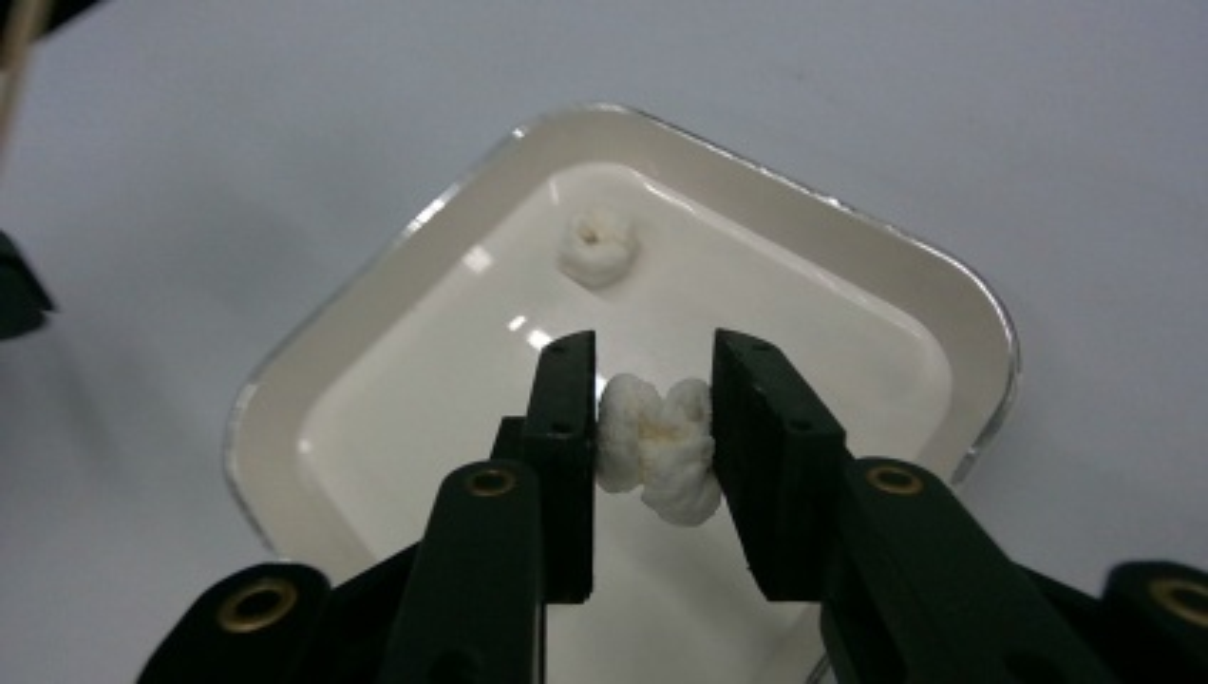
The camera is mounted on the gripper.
Operator: Does a 1 cm opening suffice to grasp the white puffy morsel at (x=596, y=249) across its width? Yes or no?
Robot: No
Operator: What's the camera depth reading for the white puffy morsel at (x=596, y=249)? Reply in plain English.
Robot: In this image, the depth of the white puffy morsel at (x=596, y=249) is roughly 17 cm.
